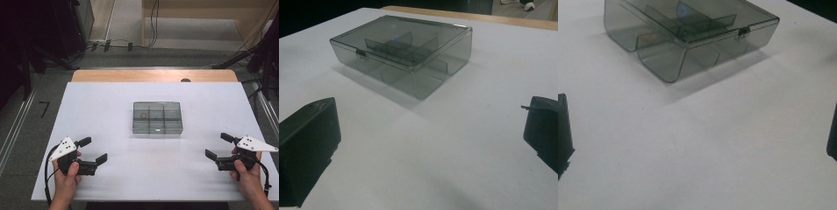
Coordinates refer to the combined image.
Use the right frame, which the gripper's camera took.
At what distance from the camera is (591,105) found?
20.7 centimetres

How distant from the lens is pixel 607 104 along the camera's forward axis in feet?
0.70

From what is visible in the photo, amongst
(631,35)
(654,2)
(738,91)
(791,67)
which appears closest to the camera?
(631,35)

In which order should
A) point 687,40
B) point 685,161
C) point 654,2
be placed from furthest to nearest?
point 654,2 → point 687,40 → point 685,161

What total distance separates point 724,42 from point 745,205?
0.16 meters

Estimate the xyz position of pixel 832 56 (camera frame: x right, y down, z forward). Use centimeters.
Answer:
(21.7, -7.8, 44.7)

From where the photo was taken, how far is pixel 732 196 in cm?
18.4

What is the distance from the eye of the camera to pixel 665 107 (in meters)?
0.23

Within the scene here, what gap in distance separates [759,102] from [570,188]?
0.20 meters

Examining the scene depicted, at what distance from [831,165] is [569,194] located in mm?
210

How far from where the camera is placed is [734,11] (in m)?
0.39

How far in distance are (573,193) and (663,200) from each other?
54 mm

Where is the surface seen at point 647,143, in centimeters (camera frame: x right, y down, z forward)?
(-3.8, 2.9, 19.5)

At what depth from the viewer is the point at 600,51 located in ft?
0.88

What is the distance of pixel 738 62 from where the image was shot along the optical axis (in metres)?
0.34

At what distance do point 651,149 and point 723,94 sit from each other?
11.0 centimetres

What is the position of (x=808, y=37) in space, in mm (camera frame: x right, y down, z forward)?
(195, -120, 487)

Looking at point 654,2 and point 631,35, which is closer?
point 631,35

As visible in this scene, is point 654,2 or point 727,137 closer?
point 727,137

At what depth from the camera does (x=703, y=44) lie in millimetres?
242

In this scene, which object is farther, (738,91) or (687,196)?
(738,91)

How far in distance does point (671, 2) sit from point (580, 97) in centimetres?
20.3

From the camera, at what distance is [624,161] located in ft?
0.58
